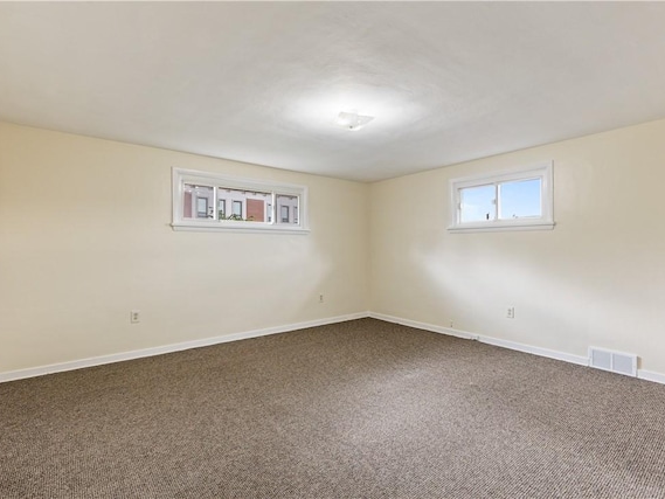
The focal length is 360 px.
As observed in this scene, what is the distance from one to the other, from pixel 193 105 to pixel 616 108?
3.40m

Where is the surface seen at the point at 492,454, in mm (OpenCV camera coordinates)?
(926, 1181, 2042)

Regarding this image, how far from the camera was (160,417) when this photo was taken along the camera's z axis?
99.2 inches

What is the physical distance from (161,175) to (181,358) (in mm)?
2050

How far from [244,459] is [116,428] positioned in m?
1.00

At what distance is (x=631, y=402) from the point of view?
268 centimetres

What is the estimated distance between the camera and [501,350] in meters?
4.10

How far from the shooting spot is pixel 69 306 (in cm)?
354

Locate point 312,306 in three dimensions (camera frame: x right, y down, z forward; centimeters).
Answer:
(-30, 87, 541)

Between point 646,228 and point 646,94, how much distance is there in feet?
4.12

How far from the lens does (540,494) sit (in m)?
1.70

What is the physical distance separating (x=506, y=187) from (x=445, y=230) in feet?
3.10

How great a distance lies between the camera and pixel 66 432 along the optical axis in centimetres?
232

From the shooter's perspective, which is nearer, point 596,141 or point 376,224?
point 596,141

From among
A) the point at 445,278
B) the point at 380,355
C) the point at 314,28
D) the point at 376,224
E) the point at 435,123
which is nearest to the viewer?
the point at 314,28

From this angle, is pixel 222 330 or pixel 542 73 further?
pixel 222 330

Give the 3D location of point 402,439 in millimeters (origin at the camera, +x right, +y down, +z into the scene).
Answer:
(438, 1186, 2211)

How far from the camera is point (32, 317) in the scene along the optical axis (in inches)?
133

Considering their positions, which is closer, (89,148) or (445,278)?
(89,148)

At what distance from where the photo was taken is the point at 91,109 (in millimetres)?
2933

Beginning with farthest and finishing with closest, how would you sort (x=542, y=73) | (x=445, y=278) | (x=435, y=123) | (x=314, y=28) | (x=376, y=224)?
(x=376, y=224)
(x=445, y=278)
(x=435, y=123)
(x=542, y=73)
(x=314, y=28)

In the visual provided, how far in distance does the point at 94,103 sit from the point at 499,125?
3.44 meters

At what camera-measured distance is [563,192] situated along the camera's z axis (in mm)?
3740
